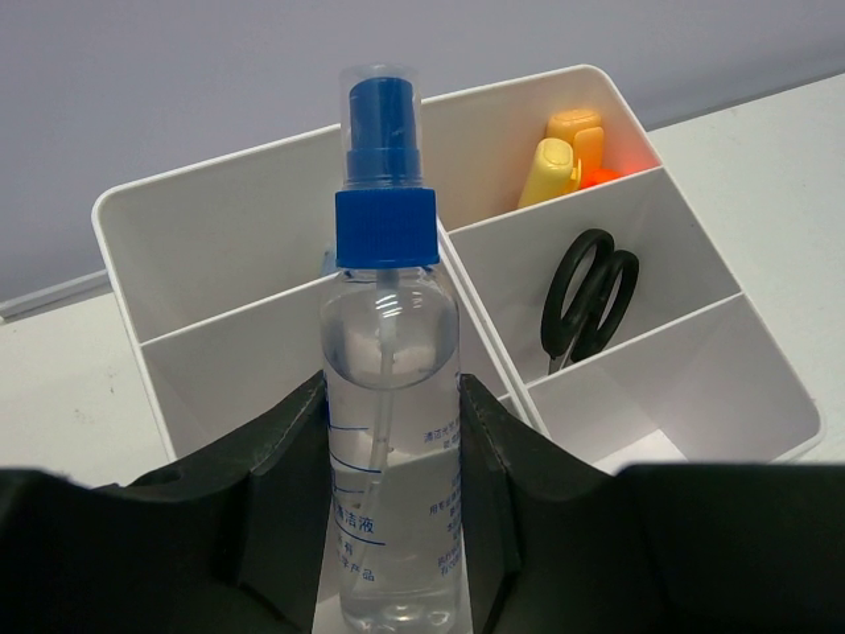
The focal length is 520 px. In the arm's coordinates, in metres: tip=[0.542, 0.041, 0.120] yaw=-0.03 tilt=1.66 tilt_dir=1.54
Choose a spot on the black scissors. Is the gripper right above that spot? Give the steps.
Black scissors: pixel (576, 336)
Spot straight below the gripper: (397, 383)
Offset right in the image ≈ 0.068 m
Offset up in the image ≈ 0.054 m
Image right, in the arm's axes = (cos(yaw), sin(yaw)) = (cos(-0.03), sin(-0.03)) = (1.000, -0.030)
Image up, in the arm's axes = (-sin(yaw), cos(yaw)) = (0.030, 1.000)
Move = offset right × image right + offset up × image up = 0.068 × (1.000, -0.030) + 0.054 × (0.030, 1.000) = (0.070, 0.052) m
New position = tip + move = (0.542, 0.041) + (0.070, 0.052) = (0.612, 0.093) m
Distance to move = √(0.070² + 0.052²) = 0.087 m
Lined up (within 0.02 m)? 0.087 ≥ 0.02, so no
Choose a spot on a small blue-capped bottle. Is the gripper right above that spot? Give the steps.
Small blue-capped bottle: pixel (388, 316)
Spot straight below the gripper: (397, 383)
Offset right in the image ≈ 0.001 m
Offset up in the image ≈ -0.016 m, ignoring height (the point only appears above the landing spot because of the viewpoint)
Image right, in the arm's axes = (cos(yaw), sin(yaw)) = (cos(-0.03), sin(-0.03)) = (1.000, -0.030)
Image up, in the arm's axes = (-sin(yaw), cos(yaw)) = (0.030, 1.000)
Move = offset right × image right + offset up × image up = 0.001 × (1.000, -0.030) + (-0.016) × (0.030, 1.000) = (0.001, -0.016) m
New position = tip + move = (0.542, 0.041) + (0.001, -0.016) = (0.543, 0.025) m
Distance to move = √(0.001² + (-0.016)²) = 0.016 m
Lined up (within 0.02 m)? 0.016 < 0.02, so yes
